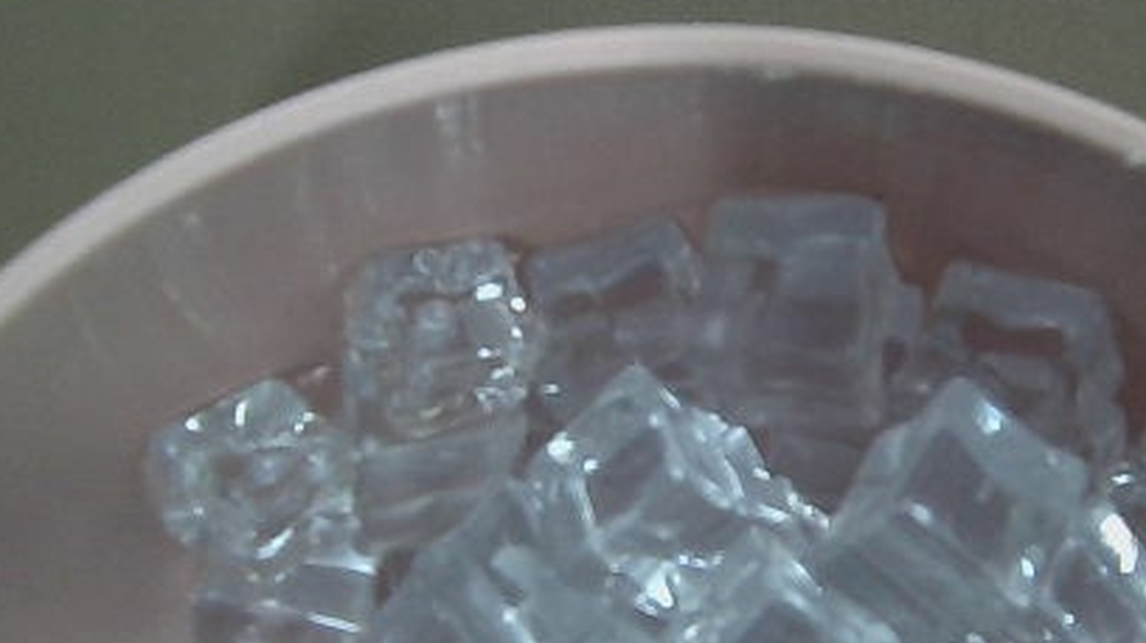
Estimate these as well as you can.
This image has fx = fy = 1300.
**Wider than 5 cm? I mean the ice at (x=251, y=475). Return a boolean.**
false

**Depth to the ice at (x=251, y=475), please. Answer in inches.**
7 in

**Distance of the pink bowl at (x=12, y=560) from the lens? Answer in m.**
0.15 m

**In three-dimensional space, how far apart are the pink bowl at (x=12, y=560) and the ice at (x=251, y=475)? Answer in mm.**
28 mm

